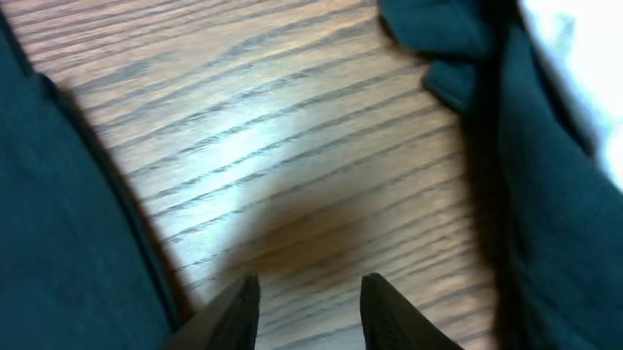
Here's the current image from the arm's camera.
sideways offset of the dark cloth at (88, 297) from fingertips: left by 82 millimeters
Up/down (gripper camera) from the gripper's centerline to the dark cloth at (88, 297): down
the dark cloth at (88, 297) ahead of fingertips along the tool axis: 14 millimeters
